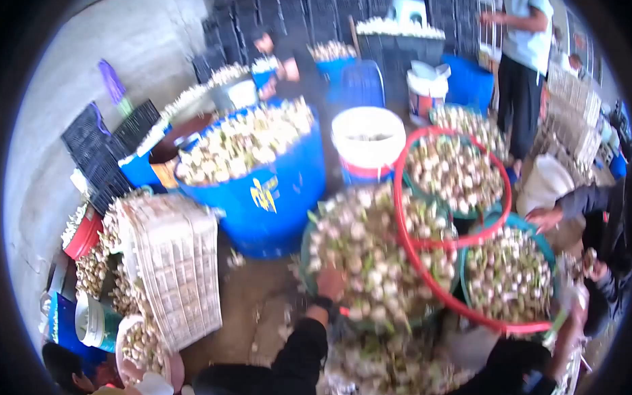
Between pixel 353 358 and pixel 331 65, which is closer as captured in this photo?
pixel 353 358

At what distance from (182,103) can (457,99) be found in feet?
8.760

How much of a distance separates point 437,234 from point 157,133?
1.791m

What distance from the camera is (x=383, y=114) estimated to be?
868 millimetres

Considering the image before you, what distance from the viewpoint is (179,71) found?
196.5 cm

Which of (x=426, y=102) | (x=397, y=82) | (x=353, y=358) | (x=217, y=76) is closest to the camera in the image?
(x=353, y=358)

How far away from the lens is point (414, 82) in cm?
117.4

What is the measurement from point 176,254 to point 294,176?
43.5 centimetres

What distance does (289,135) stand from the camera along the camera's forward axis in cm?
65.8

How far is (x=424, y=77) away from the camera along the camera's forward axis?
118.7 centimetres

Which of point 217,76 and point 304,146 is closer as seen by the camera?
point 304,146

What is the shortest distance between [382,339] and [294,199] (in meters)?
0.549

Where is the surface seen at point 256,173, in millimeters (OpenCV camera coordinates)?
(-165, -68, 566)

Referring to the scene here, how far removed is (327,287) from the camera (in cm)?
48.9

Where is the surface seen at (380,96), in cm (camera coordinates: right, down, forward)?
(55.7, -89.8, 162.9)

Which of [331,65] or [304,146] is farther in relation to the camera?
[331,65]

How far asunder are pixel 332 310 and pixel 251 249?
540 millimetres

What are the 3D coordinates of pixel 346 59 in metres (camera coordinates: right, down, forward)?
(0.230, -1.114, 1.401)

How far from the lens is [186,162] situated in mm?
705

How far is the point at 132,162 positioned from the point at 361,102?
192.9cm

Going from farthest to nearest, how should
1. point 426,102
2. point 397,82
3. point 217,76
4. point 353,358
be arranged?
point 217,76, point 397,82, point 426,102, point 353,358

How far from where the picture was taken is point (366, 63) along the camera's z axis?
142.9cm

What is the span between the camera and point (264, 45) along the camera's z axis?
43.95 inches
